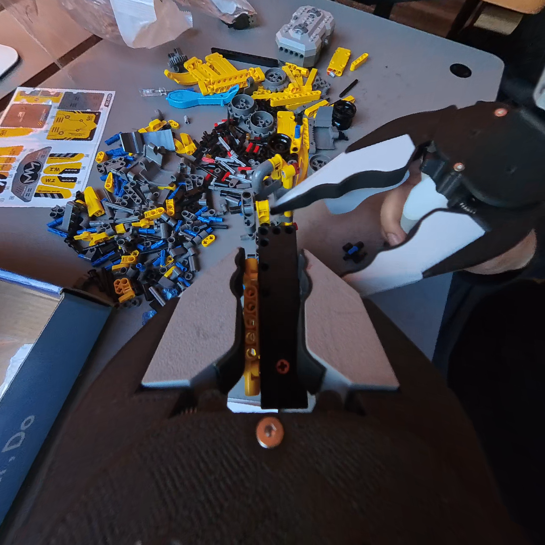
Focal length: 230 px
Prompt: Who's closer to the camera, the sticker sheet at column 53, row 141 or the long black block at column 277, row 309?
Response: The long black block.

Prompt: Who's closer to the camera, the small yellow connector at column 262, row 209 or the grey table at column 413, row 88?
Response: The small yellow connector.

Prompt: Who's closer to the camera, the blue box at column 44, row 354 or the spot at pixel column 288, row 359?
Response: The spot at pixel column 288, row 359.

